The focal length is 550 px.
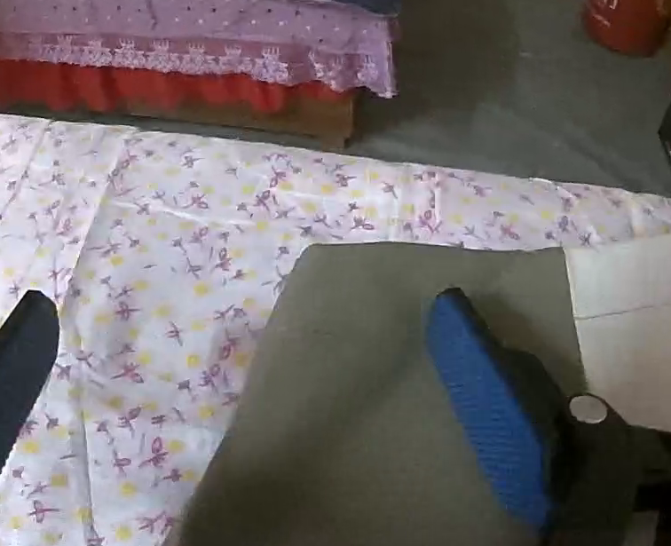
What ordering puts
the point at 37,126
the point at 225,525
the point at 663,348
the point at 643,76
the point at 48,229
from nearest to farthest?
the point at 225,525, the point at 663,348, the point at 48,229, the point at 37,126, the point at 643,76

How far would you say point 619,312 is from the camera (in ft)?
0.459

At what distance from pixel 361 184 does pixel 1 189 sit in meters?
0.134

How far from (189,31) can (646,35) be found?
145.7cm

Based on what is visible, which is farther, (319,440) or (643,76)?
(643,76)

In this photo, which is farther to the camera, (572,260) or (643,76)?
(643,76)

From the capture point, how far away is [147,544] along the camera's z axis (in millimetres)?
120

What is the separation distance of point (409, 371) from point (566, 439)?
50 mm

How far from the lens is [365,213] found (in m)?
0.181

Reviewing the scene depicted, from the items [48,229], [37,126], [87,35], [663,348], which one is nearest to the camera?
[663,348]

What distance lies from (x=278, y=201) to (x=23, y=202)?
0.304 feet

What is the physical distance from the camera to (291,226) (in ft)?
0.578

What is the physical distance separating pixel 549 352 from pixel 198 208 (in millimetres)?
119

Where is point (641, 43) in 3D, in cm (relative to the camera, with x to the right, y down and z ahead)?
(104.8, -67.5, 149.7)

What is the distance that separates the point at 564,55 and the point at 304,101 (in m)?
0.960

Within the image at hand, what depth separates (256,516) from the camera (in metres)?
0.102

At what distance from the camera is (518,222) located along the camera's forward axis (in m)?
0.182

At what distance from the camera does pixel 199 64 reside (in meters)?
0.999

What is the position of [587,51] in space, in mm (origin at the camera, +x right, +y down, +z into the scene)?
(844, -653, 1541)

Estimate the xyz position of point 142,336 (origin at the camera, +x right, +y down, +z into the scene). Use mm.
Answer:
(-54, 20, 151)

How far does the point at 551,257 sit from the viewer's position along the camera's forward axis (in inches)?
5.74

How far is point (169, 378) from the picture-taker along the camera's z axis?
145 millimetres
